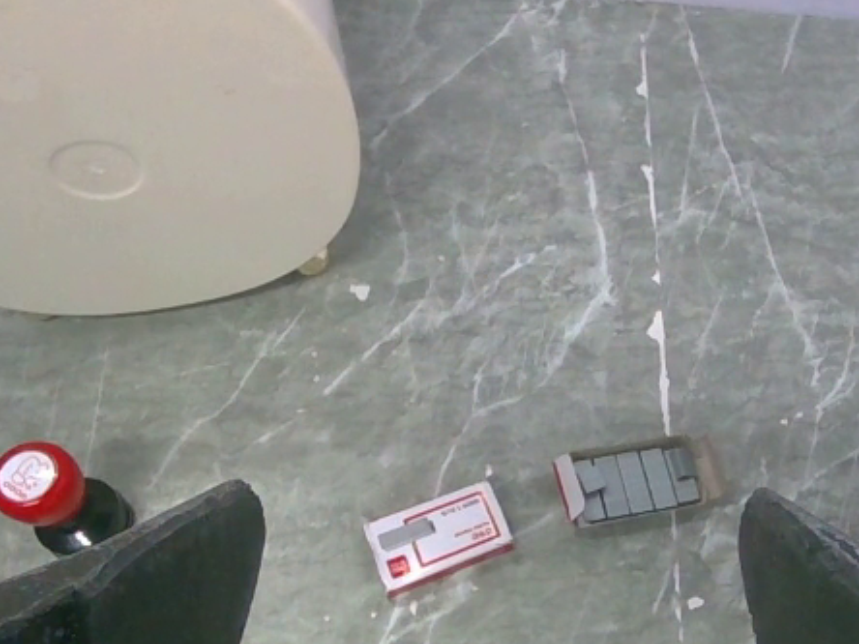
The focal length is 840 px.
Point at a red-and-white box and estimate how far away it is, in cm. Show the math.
Position in the image: (442, 536)
Endpoints: (375, 561), (501, 511)
Span in the image = sqrt((501 - 375)^2 + (561 - 511)^2) = 136 px
Real span: about 6.8 cm
Depth = focal length * real span / span in the image = 840 * 6.8 / 136 = 42.0 cm
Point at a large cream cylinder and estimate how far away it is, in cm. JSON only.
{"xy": [45, 109], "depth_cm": 32.3}
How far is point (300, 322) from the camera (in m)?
0.486
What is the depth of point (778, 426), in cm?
48.4
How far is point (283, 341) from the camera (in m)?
0.479
